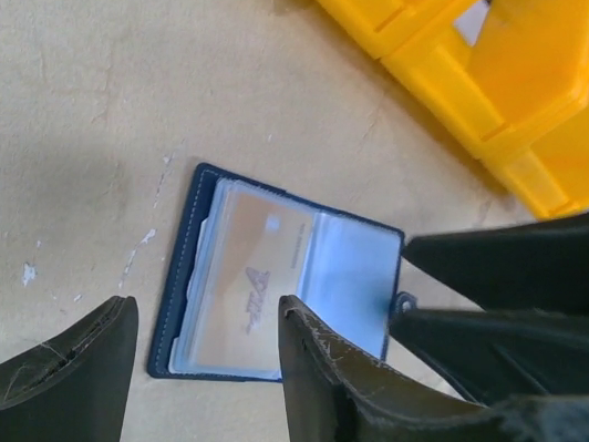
Straight-line range from the fingertips to the pale orange-tinted credit card at (247, 284): 4 in.
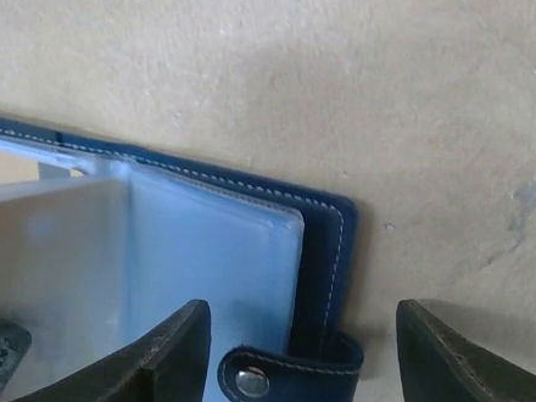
Straight-line range from the fingertips to the upright pale inner pocket leaf at (27, 261): 3 in.
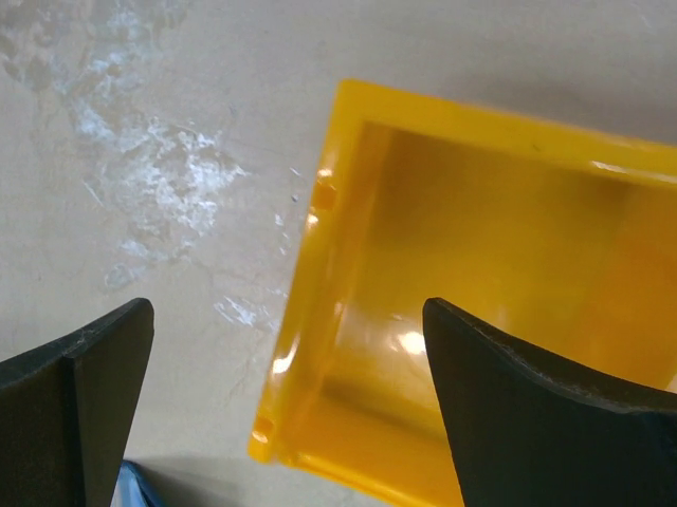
Straight-line range from the fingertips to the orange tray at (512, 306): 5 in.
